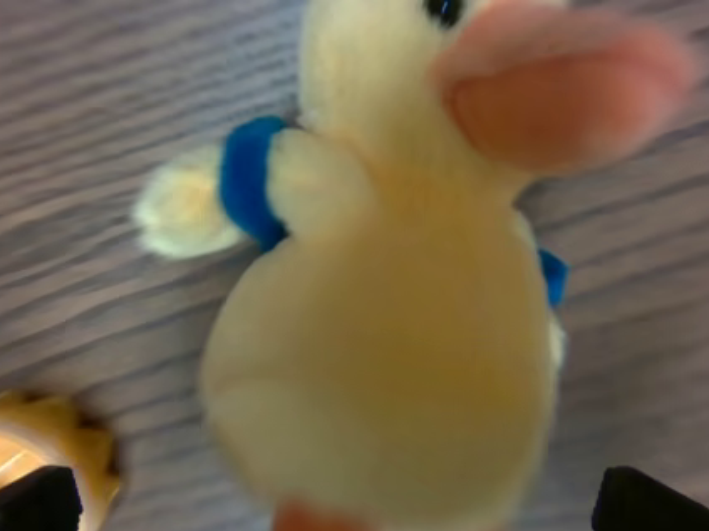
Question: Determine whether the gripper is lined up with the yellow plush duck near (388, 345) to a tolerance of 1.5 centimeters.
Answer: no

